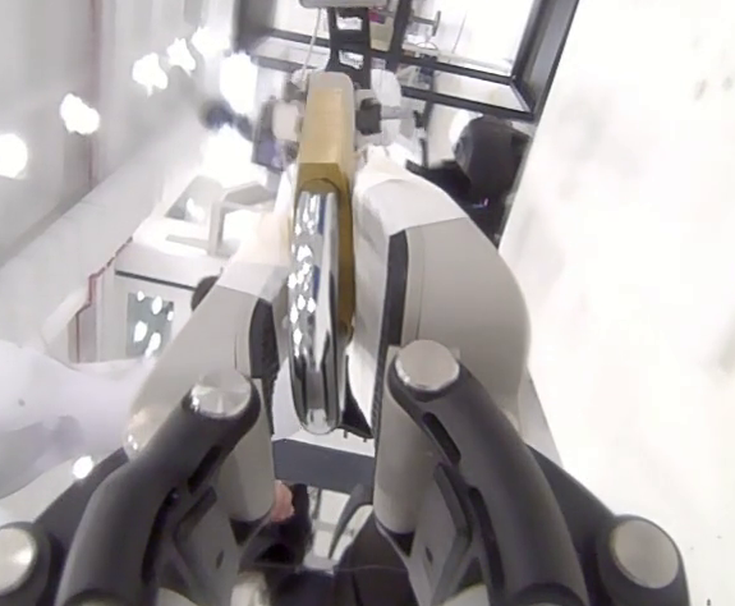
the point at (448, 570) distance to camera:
0.081 m
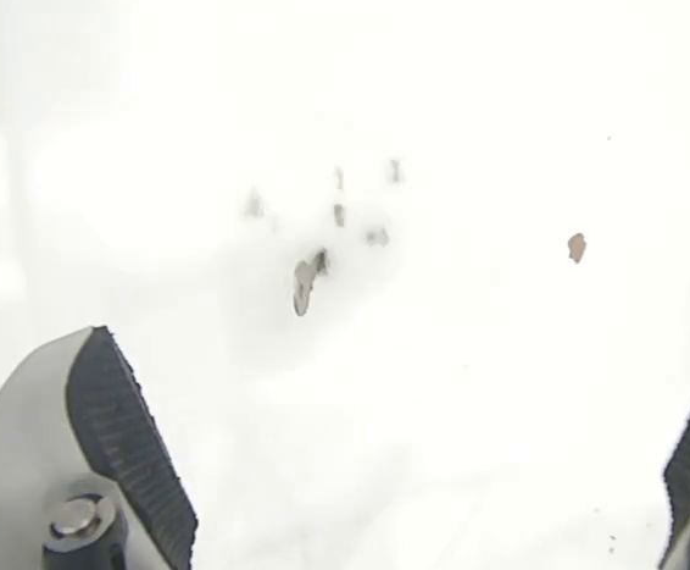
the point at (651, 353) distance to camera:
0.300 m
